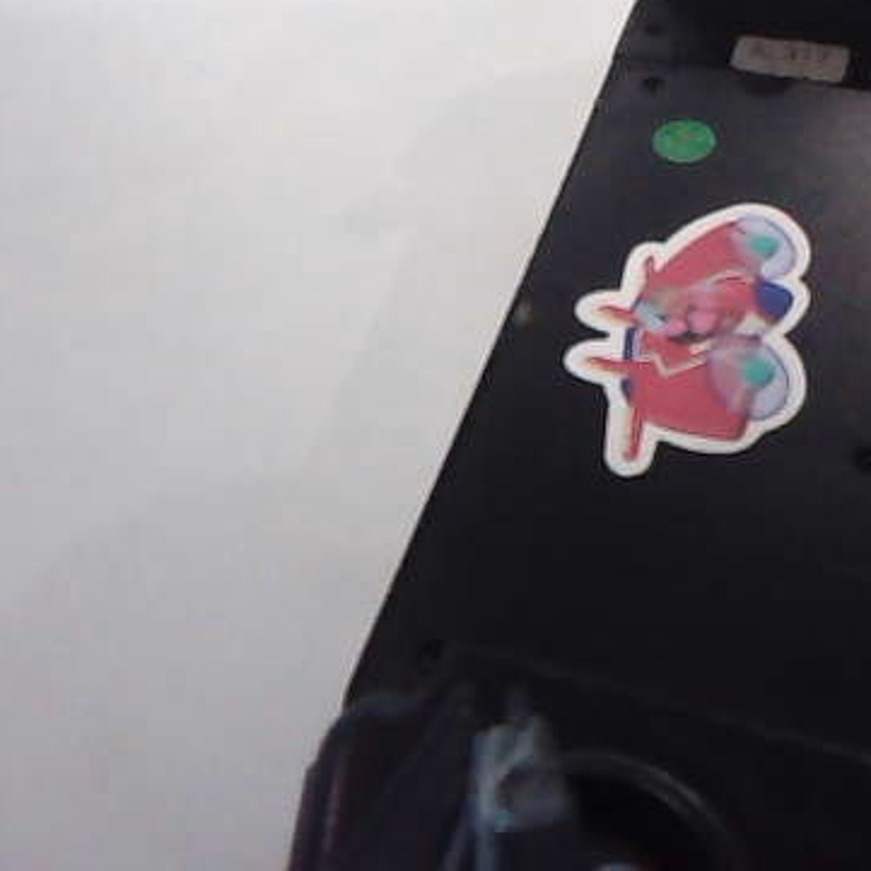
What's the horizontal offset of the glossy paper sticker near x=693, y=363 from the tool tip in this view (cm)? 2.3 cm right
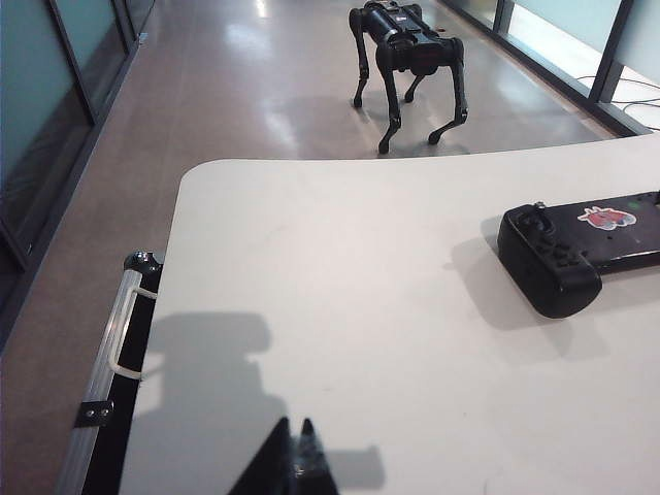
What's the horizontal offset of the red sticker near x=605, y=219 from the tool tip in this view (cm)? 24.7 cm right
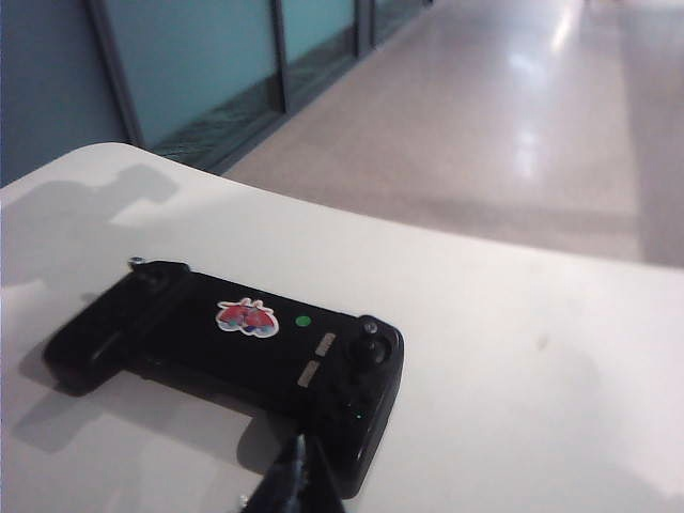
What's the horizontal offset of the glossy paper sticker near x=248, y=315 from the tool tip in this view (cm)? 6.4 cm left
